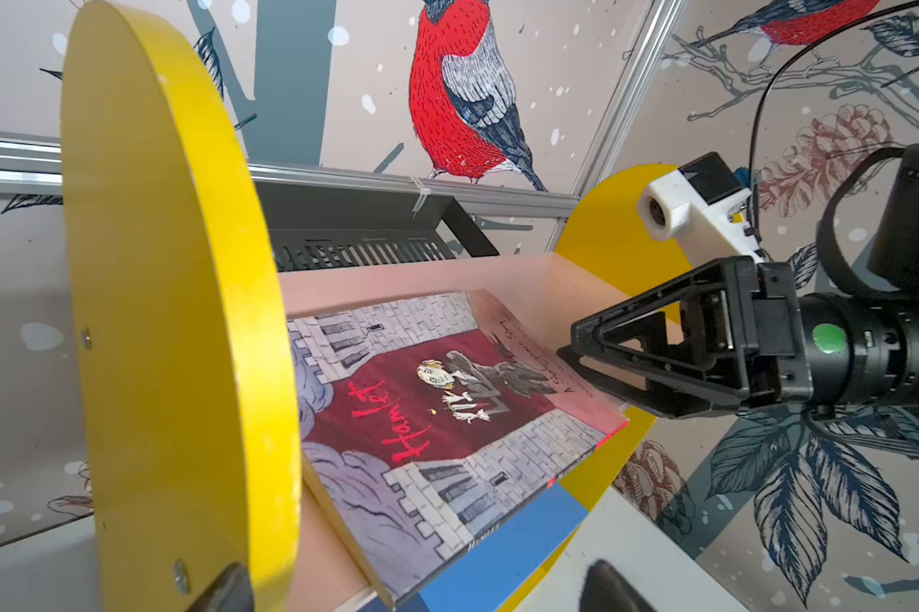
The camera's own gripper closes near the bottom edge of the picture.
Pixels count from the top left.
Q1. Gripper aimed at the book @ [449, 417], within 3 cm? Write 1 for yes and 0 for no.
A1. 0

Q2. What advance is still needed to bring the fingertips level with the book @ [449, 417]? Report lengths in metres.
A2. Around 0.117 m to go.

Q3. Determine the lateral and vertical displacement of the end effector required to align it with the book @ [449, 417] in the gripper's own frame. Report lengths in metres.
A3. Move 0.020 m to the right and 0.047 m down.

